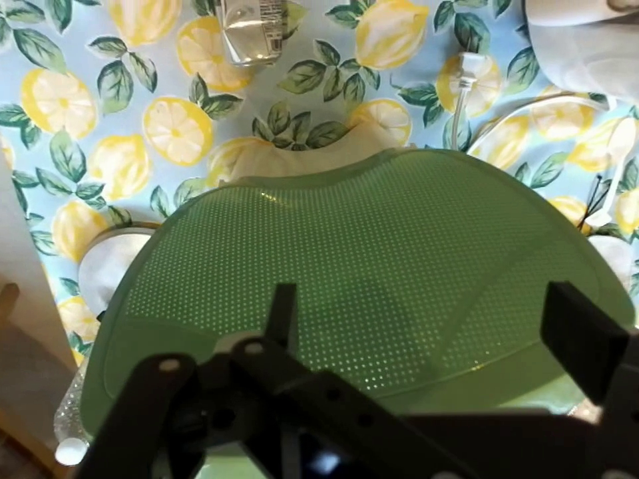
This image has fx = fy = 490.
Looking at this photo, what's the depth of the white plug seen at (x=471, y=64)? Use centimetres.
~53.5 cm
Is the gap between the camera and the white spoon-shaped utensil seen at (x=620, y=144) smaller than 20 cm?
nope
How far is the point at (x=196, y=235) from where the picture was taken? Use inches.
~11.6 in
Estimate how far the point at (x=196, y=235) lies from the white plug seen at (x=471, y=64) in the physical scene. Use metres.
~0.390 m
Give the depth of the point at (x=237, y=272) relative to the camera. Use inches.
~10.3 in
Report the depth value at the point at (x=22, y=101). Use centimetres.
~53.6 cm
